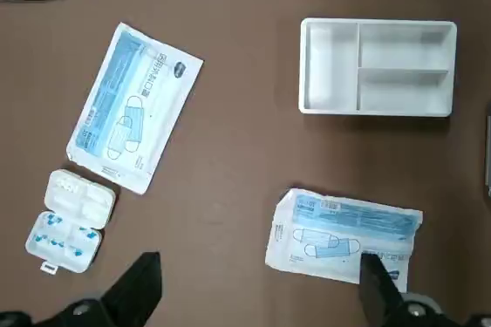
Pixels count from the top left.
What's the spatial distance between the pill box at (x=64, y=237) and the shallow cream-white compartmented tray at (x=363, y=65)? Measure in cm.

It comes to 57.8 cm.

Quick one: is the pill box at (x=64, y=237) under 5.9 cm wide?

No

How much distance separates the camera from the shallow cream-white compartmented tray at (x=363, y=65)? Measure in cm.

Somewhere near 54.9 cm.

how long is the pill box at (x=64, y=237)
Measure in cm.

My estimate is 17.6 cm.

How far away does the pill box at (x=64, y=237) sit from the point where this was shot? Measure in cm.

Roughly 57.2 cm from the viewpoint.

